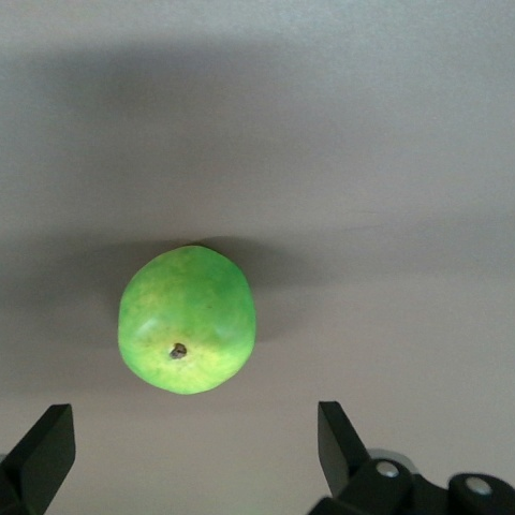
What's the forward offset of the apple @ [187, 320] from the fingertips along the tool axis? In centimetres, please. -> Roughly 4.7 centimetres ahead of the tips.
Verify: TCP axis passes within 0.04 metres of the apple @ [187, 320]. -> Yes
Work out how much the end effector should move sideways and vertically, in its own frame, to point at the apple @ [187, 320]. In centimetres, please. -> Shift 0.7 centimetres to the left and 2.4 centimetres up.
